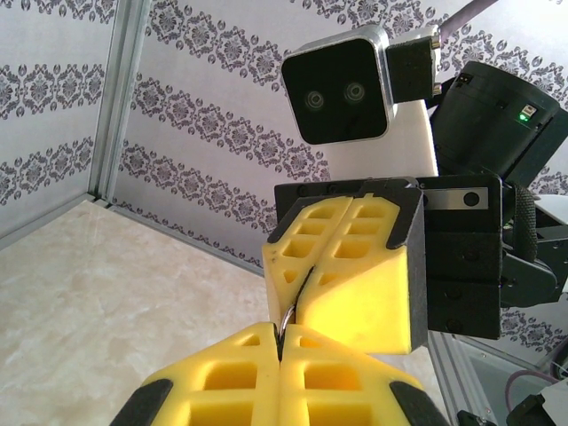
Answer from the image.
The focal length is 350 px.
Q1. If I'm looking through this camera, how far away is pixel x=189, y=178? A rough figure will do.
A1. 699 mm.

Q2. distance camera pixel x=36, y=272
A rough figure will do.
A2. 471 mm.

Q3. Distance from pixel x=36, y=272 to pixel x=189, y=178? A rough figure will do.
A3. 313 mm.

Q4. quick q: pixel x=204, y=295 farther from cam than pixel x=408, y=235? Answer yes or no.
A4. Yes.

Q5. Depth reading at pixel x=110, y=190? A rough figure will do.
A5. 724 mm.

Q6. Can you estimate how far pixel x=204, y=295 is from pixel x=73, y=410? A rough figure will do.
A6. 237 mm.

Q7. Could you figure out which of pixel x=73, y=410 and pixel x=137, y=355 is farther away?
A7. Pixel x=137, y=355.

